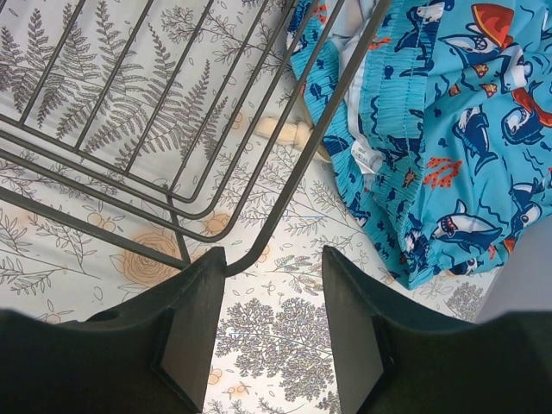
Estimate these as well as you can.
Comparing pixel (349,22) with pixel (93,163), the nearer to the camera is pixel (93,163).
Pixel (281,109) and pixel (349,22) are 8.9 centimeters apart.
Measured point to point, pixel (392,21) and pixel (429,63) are 4.5 centimeters apart.
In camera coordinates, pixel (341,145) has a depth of 26.2 centimeters.
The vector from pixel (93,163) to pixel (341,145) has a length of 17.8 centimeters.
